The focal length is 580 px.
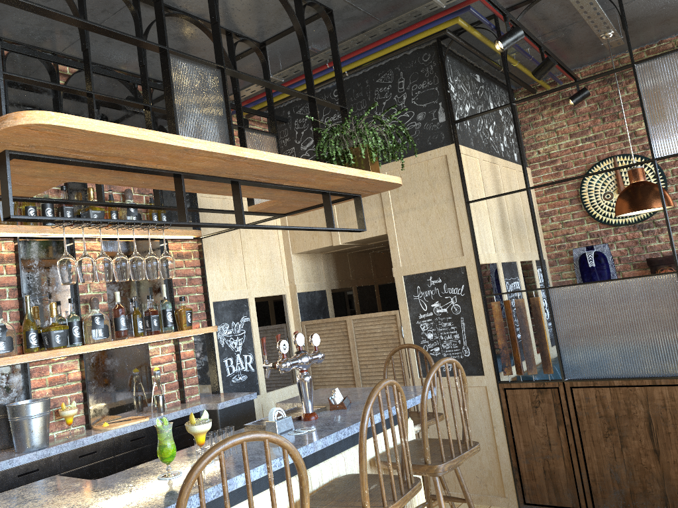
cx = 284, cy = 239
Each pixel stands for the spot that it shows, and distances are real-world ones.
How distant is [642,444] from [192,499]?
9.58 ft

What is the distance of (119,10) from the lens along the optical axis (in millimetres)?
3323

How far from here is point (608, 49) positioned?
16.3 feet

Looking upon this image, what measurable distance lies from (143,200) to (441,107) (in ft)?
7.38

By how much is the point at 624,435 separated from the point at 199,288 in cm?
292

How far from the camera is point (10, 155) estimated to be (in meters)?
1.88

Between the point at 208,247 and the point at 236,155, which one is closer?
the point at 236,155

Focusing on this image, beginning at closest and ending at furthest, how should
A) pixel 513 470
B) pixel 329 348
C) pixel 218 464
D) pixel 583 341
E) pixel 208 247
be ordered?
1. pixel 218 464
2. pixel 583 341
3. pixel 513 470
4. pixel 208 247
5. pixel 329 348

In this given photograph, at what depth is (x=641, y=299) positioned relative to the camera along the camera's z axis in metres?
3.47

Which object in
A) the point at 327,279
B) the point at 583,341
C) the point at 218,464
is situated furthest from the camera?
the point at 327,279

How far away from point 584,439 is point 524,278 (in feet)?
5.01

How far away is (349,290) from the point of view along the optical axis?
5719 mm

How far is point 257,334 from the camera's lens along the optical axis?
4710 mm

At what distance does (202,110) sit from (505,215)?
10.1 ft

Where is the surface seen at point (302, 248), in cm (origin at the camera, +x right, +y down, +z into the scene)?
(17, 8, 504)

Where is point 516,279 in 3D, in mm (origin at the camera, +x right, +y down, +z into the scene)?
(1868, 326, 4686)

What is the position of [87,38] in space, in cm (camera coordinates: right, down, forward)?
(-96, -98, 287)

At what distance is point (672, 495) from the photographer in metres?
3.34

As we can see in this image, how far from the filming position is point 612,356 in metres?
3.56

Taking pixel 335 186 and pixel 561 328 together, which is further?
pixel 561 328

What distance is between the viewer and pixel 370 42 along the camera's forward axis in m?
4.19

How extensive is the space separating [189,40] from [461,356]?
113 inches

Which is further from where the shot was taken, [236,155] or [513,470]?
[513,470]
